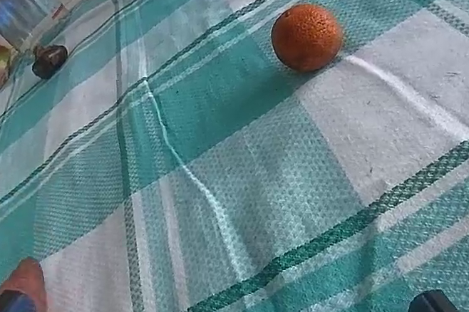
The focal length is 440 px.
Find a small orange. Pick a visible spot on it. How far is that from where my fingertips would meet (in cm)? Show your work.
Where the fingertips would meet: at (223, 288), depth: about 12.9 cm
Small orange: at (306, 38), depth: about 18.2 cm
Ahead = object depth - fingertip depth = 18.2 - 12.9 = 5.3 cm
Right of the fingertips: about 3.6 cm
Down from the fingertips: about -9.2 cm
Total distance = sqrt(ahead^2 + right^2 + down^2) = sqrt(5.3^2 + 3.6^2 + (-9.2)^2) = 11.2 cm
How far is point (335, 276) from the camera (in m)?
0.13
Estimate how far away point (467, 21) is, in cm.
15.8
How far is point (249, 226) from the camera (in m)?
0.16
